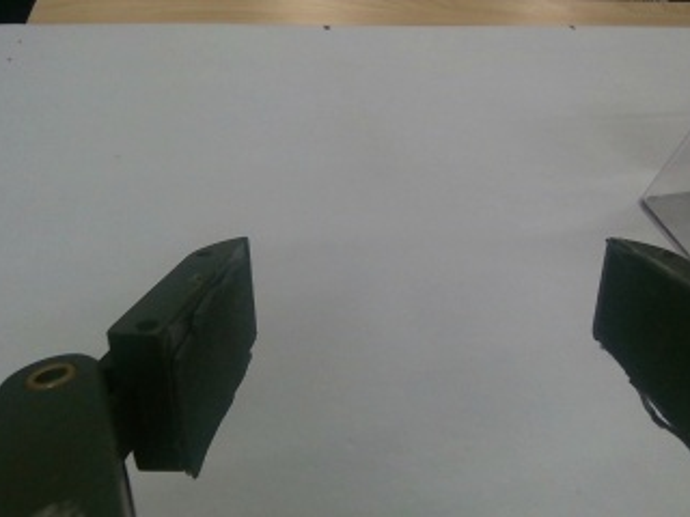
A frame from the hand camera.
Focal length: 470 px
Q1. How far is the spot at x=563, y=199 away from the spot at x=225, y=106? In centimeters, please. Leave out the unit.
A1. 18.7

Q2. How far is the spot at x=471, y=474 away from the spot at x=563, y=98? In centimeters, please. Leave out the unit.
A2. 25.2

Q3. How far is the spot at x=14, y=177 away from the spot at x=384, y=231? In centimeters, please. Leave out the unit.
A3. 16.4

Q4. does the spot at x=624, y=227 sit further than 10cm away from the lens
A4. Yes.

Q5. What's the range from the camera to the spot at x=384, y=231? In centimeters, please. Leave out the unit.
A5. 20.9

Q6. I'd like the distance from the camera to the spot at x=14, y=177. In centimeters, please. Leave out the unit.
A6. 21.4

